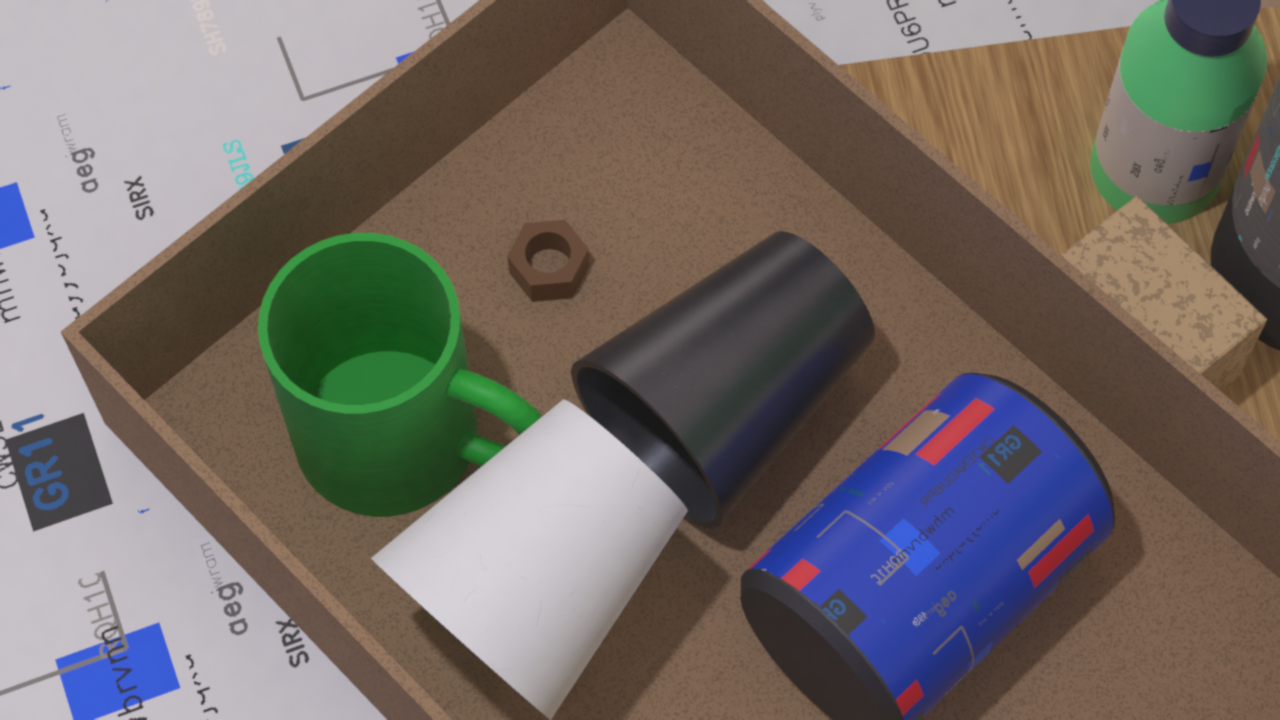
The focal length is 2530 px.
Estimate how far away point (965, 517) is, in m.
0.810
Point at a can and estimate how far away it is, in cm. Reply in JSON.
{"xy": [929, 552], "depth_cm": 80.5}
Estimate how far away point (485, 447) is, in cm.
87.3
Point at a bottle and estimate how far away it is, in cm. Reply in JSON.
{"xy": [1179, 105], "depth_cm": 87.0}
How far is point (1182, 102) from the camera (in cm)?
86.9
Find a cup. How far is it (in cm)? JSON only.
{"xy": [728, 371], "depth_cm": 83.7}
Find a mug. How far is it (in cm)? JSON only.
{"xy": [376, 350], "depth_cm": 91.2}
